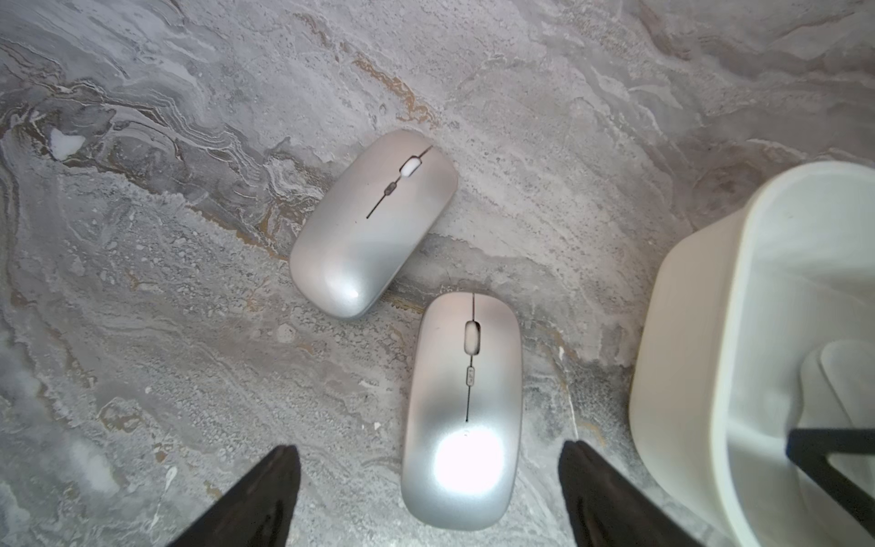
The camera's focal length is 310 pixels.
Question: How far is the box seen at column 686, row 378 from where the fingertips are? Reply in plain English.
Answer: Straight-line range from the fingertips to the box: 0.105 meters.

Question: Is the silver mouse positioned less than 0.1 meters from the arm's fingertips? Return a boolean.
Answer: true

